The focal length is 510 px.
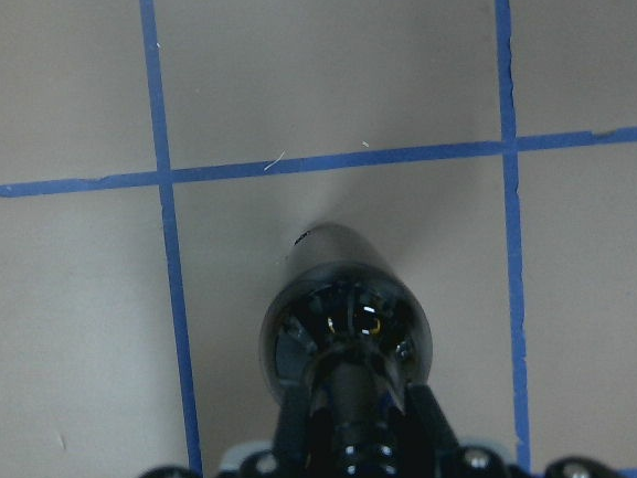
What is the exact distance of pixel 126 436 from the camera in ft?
1.292

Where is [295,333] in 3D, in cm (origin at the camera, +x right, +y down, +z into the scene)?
(-0.9, 3.6, 19.7)

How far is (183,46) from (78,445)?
0.310m

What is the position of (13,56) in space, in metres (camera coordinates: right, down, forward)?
(-0.220, -0.131, 0.364)

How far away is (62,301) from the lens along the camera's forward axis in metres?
0.384

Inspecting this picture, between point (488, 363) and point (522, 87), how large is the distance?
193 millimetres

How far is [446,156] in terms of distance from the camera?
34.8 centimetres

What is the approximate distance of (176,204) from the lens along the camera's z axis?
0.368 m

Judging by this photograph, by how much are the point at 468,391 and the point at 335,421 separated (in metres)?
0.262

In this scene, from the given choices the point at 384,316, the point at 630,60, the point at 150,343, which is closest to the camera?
the point at 384,316

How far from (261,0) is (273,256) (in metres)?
0.178

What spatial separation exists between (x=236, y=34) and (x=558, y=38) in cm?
21.6

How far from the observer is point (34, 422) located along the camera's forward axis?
39.9cm

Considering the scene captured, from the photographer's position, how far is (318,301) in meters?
0.198

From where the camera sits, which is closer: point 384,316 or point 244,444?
point 384,316

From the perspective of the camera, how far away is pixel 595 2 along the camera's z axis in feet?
1.078

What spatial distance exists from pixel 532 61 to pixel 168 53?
0.818ft

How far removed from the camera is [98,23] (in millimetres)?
356

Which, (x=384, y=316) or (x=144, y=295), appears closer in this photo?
(x=384, y=316)

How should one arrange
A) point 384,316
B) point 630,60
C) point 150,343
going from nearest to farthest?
point 384,316 < point 630,60 < point 150,343

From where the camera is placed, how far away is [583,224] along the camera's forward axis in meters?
0.347

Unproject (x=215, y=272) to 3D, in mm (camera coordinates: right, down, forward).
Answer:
(-75, 24, 372)

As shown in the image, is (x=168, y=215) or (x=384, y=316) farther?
(x=168, y=215)
